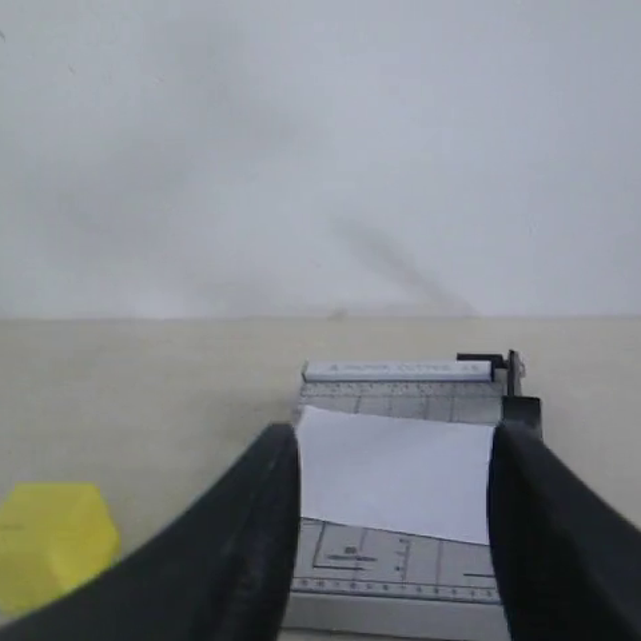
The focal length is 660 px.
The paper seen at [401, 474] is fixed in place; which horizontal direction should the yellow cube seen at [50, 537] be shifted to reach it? right
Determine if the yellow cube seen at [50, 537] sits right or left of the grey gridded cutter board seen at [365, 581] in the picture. left
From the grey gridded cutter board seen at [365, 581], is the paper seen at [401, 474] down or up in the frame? up
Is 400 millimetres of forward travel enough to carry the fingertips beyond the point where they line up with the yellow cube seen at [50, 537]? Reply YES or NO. YES.
